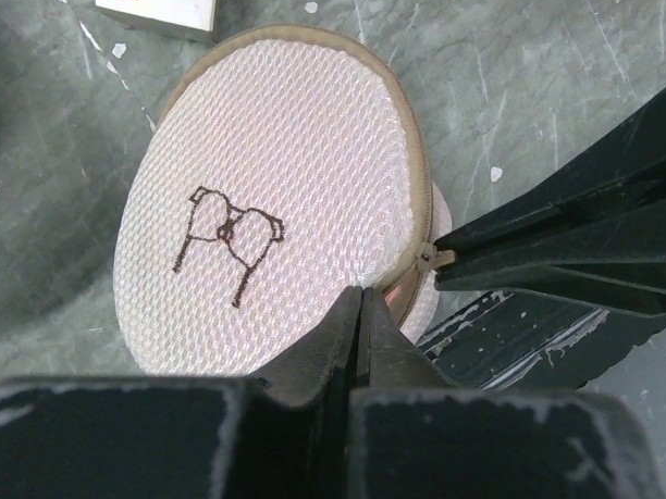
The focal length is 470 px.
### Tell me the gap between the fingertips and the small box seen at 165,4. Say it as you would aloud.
Nineteen centimetres.

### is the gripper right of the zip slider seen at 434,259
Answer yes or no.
No.

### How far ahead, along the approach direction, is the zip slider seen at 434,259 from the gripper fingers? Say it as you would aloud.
One centimetre.

